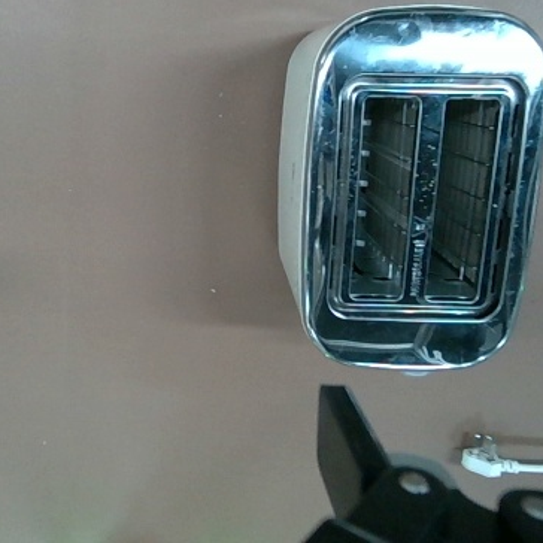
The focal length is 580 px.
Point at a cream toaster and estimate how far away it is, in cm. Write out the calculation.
Location: (413, 202)
Endpoints: (394, 368), (423, 7)
Span in the image = √((423 − 394)² + (368 − 7)²) = 362 px
True span ≈ 24.4 cm
Distance from the camera = focal length × true span ÷ span in the image = 580 × 24.4 ÷ 362 = 39.1 cm
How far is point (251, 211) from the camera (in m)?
0.573
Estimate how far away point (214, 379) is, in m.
0.609
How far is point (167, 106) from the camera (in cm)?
55.7
